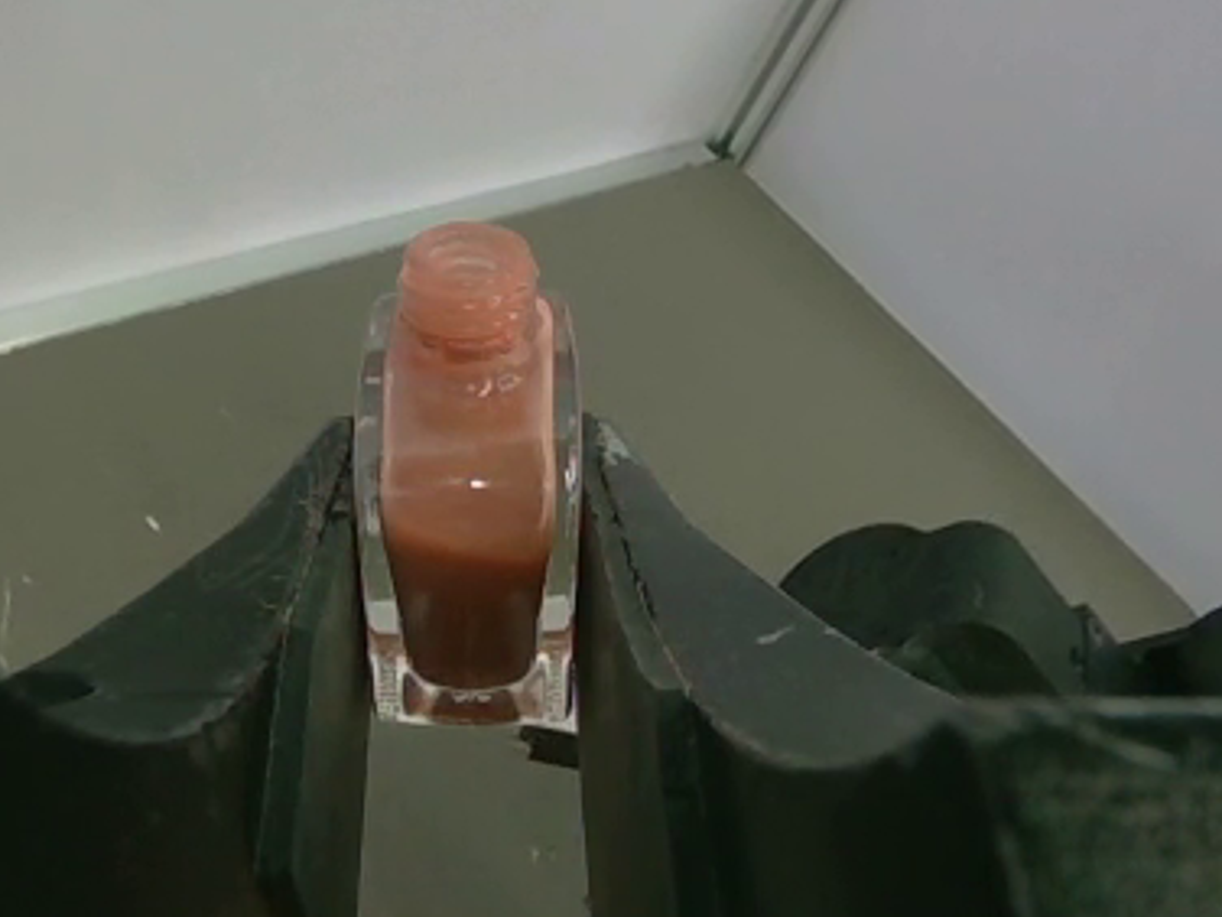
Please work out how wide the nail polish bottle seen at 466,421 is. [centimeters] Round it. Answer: 2 centimeters.
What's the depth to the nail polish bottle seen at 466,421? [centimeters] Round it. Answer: 11 centimeters.
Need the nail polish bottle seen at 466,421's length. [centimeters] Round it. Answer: 5 centimeters.
